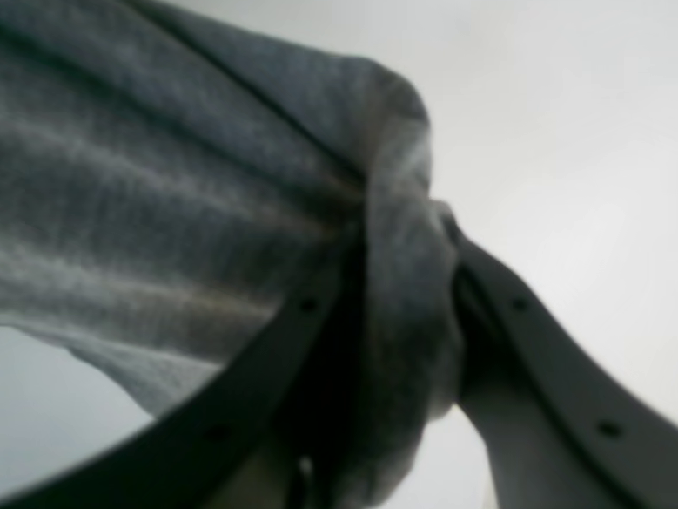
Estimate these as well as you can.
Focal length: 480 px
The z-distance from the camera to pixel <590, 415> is 5.6cm.
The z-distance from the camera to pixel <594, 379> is 6.2cm.
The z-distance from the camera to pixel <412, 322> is 8.9cm.
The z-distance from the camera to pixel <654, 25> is 35.9cm.
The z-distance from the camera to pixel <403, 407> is 8.7cm.
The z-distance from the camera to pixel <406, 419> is 8.7cm.
